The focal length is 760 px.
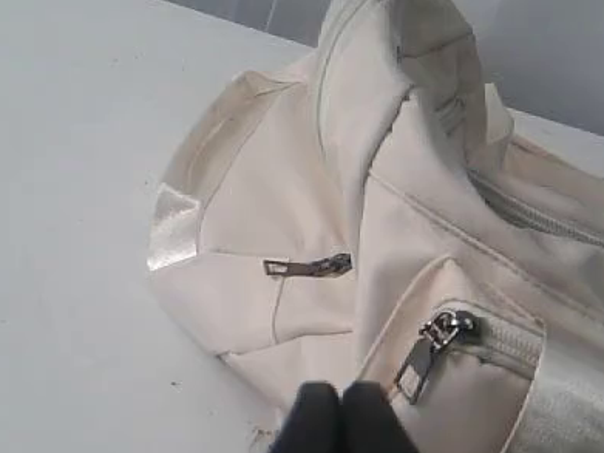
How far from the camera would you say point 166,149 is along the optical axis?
47.5cm

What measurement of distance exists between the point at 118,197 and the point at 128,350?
117 mm

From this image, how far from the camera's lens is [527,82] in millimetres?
800

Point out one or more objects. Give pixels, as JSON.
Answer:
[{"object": "bag", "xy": [561, 302]}]

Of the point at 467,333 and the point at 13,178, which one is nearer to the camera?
the point at 467,333

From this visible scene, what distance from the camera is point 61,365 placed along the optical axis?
0.304m

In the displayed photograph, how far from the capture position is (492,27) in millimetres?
759

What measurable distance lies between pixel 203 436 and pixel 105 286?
9.2cm

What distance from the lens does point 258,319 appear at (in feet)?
0.960

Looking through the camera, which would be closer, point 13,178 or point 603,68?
point 13,178

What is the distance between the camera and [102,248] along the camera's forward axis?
37.4 centimetres

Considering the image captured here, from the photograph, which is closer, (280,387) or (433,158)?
(433,158)

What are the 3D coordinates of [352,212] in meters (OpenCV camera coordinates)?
(0.017, -0.005, 0.247)

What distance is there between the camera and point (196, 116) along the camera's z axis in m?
0.532

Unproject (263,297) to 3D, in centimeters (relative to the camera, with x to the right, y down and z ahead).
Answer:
(-1.5, 2.8, 29.6)

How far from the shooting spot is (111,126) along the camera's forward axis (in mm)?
476

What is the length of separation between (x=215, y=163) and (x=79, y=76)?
0.700 feet

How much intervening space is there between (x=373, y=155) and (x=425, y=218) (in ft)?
0.102
